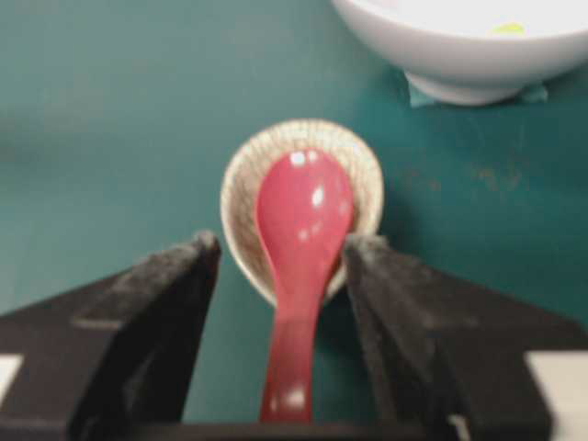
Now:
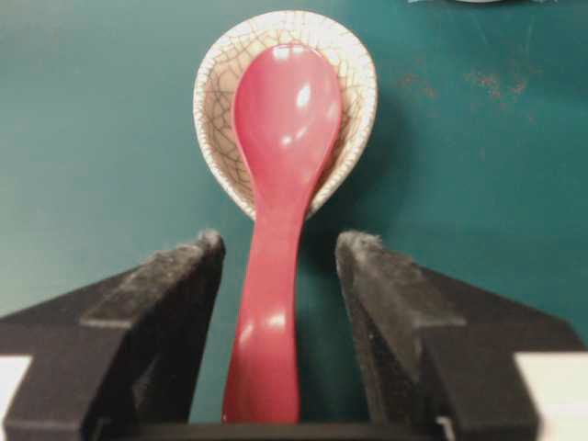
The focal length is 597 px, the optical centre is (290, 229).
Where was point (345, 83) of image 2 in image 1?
[355, 182]
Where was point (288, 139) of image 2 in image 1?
[306, 233]
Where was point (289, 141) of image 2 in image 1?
[306, 235]
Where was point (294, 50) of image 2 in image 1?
[309, 155]
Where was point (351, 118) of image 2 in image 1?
[361, 213]
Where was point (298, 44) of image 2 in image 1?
[312, 150]
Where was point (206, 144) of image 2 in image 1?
[232, 238]
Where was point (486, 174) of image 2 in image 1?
[487, 259]
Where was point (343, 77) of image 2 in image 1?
[353, 178]
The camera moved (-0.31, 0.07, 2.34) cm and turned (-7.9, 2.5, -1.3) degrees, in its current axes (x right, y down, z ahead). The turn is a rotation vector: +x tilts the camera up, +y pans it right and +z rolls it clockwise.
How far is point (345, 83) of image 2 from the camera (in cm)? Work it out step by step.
Match in image 1: (355, 182)
Lens distortion: small
Corrected for the turn = (355, 182) rotated by (7.9, -2.5, 1.3) degrees = (332, 99)
Shift in y = 99 - 83 = 16 px
Pixels from centre = 99 - 229 = -130 px
Depth = (focal length * move down - pixels from centre * move ahead) / shift = (597 * 0.07 - (-130) * 2.34) / 16 = (41.79 - (-304.2)) / 16 = 345.99 / 16 = 21.6 cm
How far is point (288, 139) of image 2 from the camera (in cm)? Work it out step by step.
Match in image 1: (306, 233)
Lens distortion: small
Corrected for the turn = (306, 233) rotated by (7.9, -2.5, 1.3) degrees = (281, 150)
Shift in y = 150 - 139 = 11 px
Pixels from centre = 150 - 229 = -79 px
Depth = (focal length * move down - pixels from centre * move ahead) / shift = (597 * 0.07 - (-79) * 2.34) / 11 = (41.79 - (-184.86)) / 11 = 226.65 / 11 = 20.6 cm
